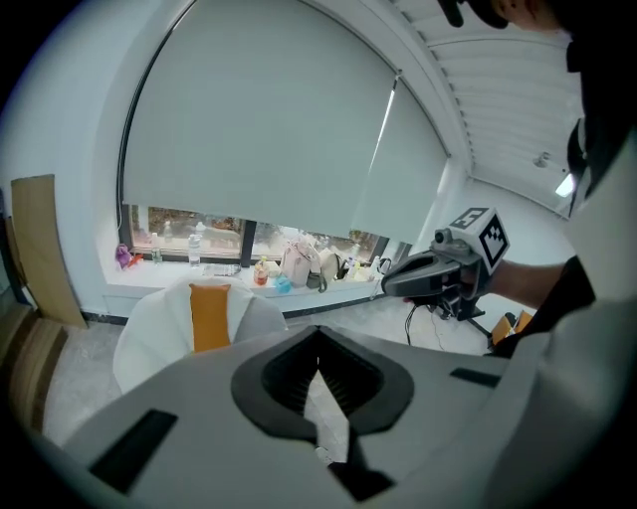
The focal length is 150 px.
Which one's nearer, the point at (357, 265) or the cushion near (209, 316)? The cushion near (209, 316) sits closer.
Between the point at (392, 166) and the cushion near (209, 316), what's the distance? It's about 1869 mm.
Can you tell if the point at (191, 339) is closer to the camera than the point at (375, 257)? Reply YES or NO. YES.
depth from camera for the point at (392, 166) It's 1297 mm away.
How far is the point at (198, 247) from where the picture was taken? 845 mm.
